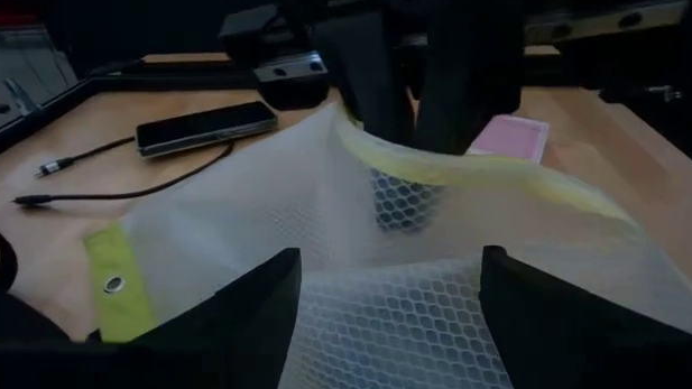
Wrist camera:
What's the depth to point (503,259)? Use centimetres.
About 9.0 cm.
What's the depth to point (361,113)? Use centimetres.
About 13.8 cm.
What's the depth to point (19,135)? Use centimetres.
About 43.4 cm.
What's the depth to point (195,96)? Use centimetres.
About 52.0 cm.
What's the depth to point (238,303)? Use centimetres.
About 7.1 cm.
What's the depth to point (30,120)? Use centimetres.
About 45.0 cm.
